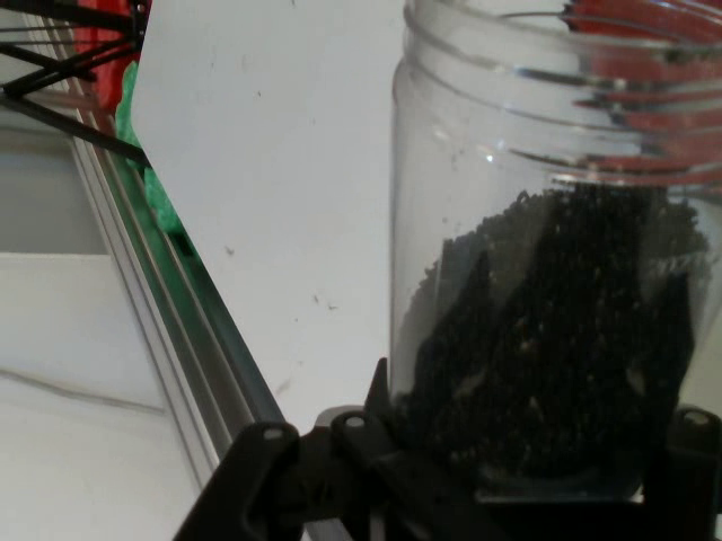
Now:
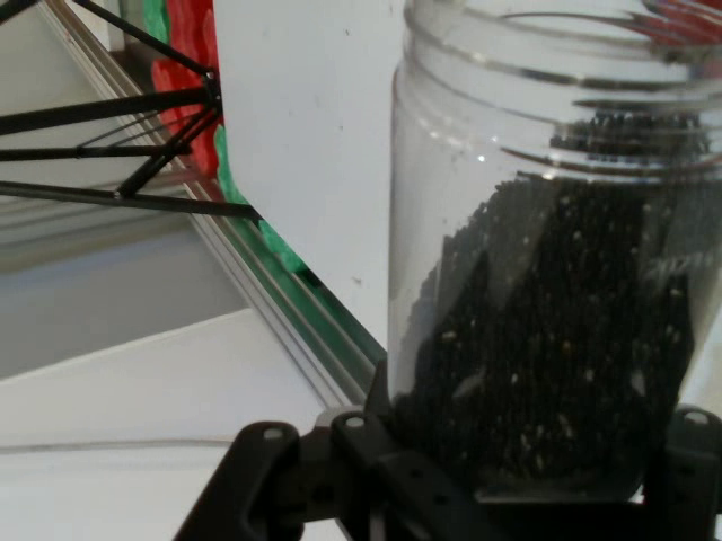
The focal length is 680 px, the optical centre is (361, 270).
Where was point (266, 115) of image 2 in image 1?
[187, 63]
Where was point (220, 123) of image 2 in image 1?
[135, 60]
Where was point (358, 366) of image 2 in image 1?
[204, 343]
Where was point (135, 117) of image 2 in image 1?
[44, 23]
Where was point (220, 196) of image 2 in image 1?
[112, 132]
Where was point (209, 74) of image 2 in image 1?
[139, 7]
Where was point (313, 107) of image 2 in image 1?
[237, 69]
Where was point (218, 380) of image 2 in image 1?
[50, 318]
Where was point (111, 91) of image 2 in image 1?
out of view
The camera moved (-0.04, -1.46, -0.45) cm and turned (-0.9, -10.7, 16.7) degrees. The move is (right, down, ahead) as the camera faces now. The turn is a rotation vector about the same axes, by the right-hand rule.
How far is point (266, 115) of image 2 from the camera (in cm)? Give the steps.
Match in image 1: (187, 63)
Lens distortion: small
Corrected for the turn = (187, 63) rotated by (0.9, 10.7, -16.7) degrees = (264, 98)
Shift in y = 98 - 115 = -17 px
Pixels from centre = 98 - 270 = -172 px
Depth = (focal length * move down - pixels from centre * move ahead) / shift = (680 * (-1.46) - (-172) * (-0.45)) / (-17) = (-992.8 - 77.4) / (-17) = -1070.2 / (-17) = 63.0 cm
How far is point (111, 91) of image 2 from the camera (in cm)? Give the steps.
Match in image 1: out of view, so can't triangulate
Estimated depth ~ 133.1 cm
